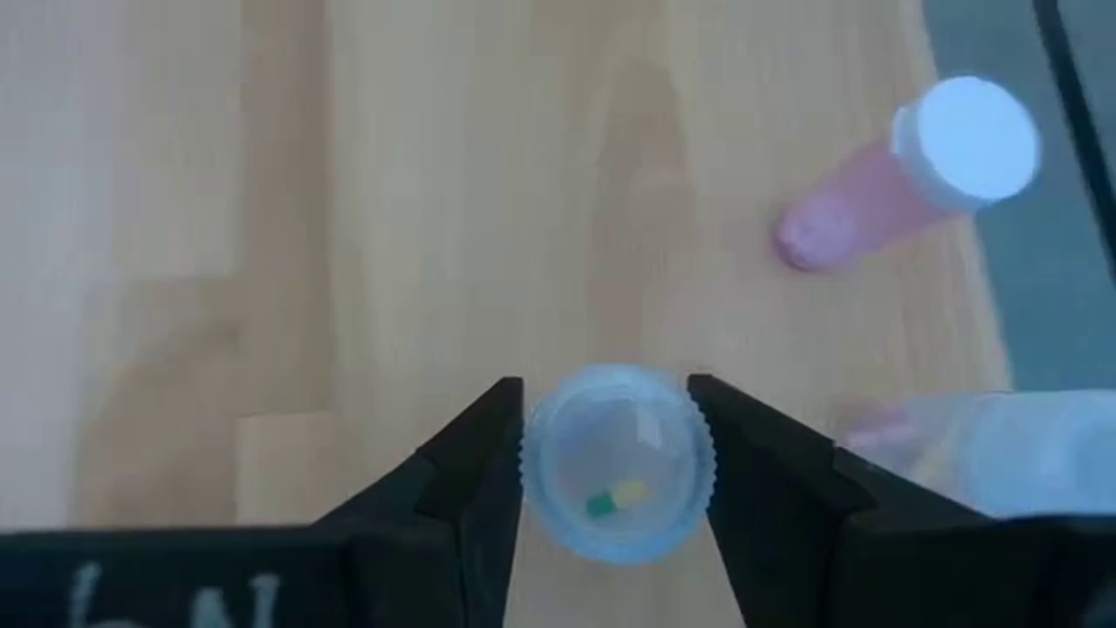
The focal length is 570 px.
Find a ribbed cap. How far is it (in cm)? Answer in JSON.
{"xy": [544, 457], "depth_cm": 8.9}
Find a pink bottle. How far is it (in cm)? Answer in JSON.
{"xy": [907, 175], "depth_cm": 12.0}
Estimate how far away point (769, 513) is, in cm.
7.5
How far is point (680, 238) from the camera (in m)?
0.16
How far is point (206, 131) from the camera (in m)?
0.19
